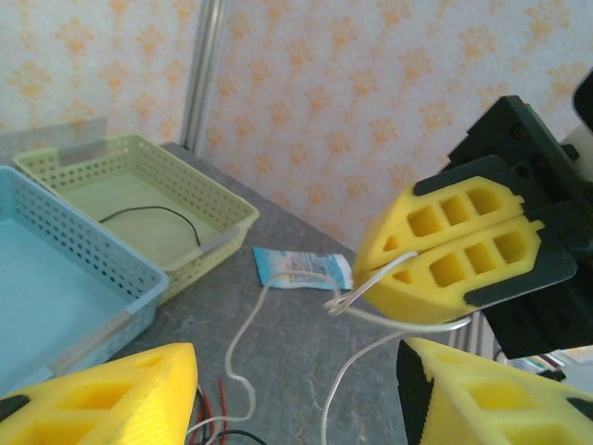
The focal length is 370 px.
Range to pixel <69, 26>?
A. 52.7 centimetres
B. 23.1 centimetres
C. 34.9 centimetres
A
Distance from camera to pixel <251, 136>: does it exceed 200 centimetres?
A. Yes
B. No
B
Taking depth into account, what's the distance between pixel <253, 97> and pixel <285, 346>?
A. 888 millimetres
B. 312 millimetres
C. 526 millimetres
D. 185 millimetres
C
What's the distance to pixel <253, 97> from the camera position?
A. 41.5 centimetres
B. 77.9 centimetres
B
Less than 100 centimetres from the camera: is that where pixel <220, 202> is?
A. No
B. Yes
B
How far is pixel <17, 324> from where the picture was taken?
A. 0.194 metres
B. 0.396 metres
B
